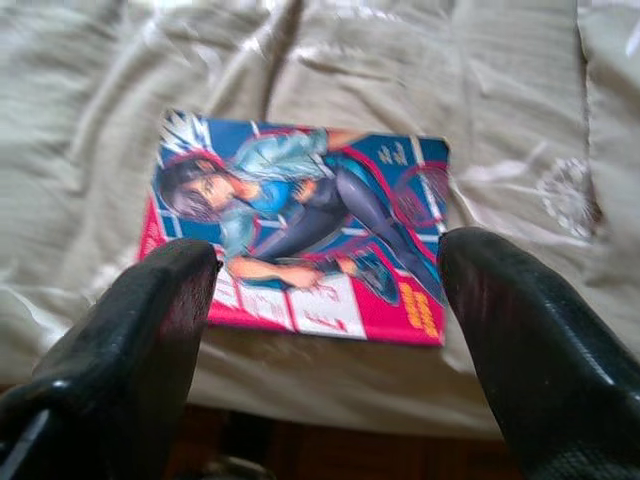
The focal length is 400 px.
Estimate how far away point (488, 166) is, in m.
0.272
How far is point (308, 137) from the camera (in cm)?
26.7
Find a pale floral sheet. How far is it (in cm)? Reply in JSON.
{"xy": [527, 84], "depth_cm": 27.9}
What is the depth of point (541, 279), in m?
0.068
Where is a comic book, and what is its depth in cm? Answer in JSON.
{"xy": [321, 219], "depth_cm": 25.7}
